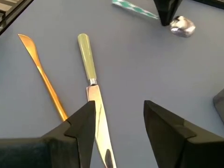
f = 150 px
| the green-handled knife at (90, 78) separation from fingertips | 12.3 cm. |
